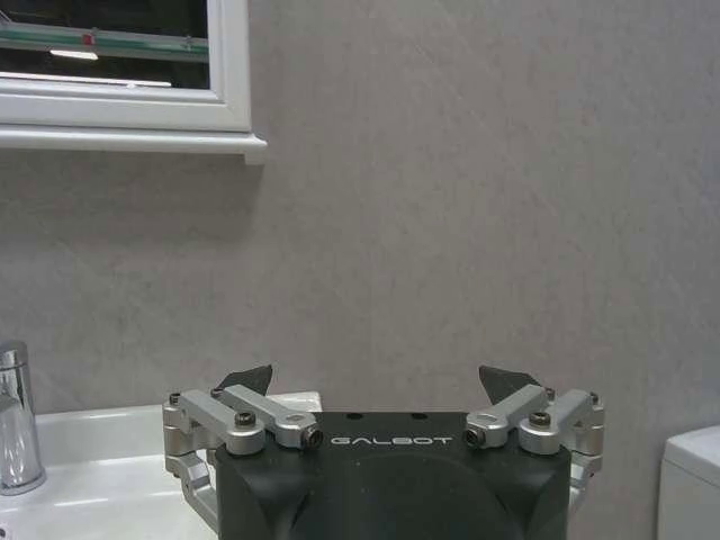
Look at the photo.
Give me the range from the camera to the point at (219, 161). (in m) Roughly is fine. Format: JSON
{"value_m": 0.66}
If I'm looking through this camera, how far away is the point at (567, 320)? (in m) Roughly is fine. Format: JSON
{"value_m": 0.82}
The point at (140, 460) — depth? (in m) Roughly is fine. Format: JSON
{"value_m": 0.64}
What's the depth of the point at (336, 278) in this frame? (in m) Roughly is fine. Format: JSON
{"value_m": 0.72}
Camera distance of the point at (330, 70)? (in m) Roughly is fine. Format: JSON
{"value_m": 0.69}
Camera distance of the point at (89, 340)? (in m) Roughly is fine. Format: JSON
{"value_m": 0.65}
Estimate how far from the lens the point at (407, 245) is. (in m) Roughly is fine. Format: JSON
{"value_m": 0.74}
